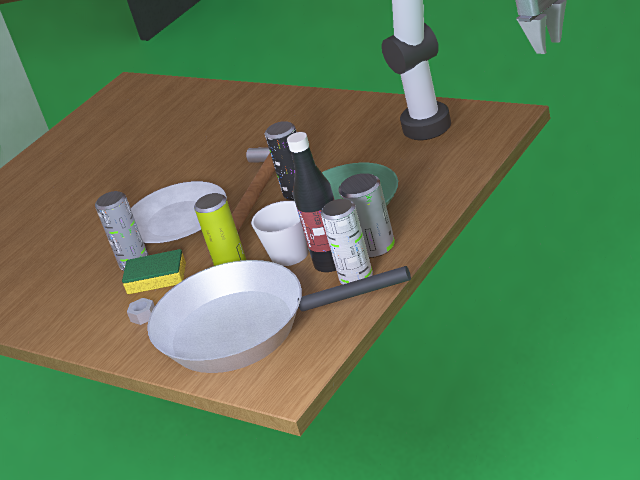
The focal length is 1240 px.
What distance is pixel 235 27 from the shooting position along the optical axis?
4.648 metres

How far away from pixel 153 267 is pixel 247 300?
0.632 ft

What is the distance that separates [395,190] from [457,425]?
2.501ft

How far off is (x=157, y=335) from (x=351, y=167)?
485 millimetres

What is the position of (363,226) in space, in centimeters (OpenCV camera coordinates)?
(6.7, -2.1, 192.2)

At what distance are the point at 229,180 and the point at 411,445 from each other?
722 millimetres

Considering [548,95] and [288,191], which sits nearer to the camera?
[288,191]

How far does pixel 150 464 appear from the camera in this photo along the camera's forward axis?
273.9 cm

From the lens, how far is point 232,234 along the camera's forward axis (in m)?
1.974

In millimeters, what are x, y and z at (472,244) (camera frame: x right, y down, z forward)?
(386, 11, 3138)

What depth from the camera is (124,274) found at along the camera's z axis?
2.037 metres

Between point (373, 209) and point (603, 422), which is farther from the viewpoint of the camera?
point (603, 422)

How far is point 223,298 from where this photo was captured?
1957 mm

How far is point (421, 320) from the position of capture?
2.933m

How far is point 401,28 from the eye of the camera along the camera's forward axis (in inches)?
83.16

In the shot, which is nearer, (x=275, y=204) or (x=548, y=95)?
(x=275, y=204)

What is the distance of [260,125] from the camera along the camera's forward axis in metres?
2.423
